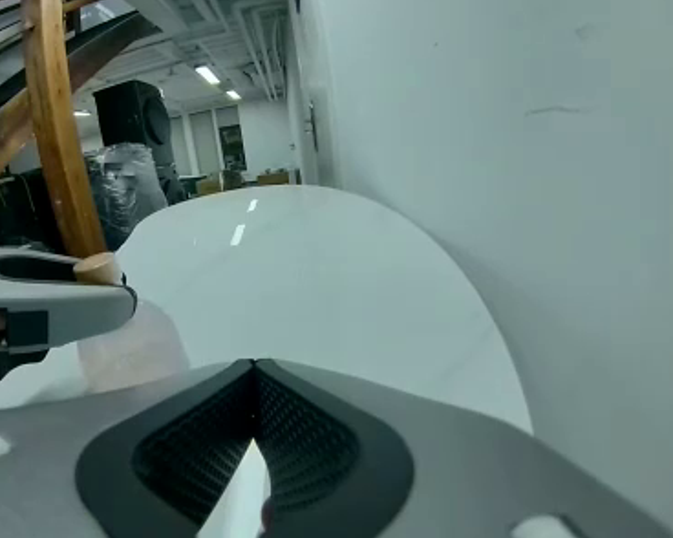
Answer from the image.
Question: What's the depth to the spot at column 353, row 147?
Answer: 73.2 cm

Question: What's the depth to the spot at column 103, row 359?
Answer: 12.9 cm

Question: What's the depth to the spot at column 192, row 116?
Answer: 317.6 cm

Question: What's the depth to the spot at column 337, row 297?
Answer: 29.0 cm

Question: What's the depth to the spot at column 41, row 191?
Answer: 95.2 cm

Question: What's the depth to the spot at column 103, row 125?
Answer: 156.5 cm

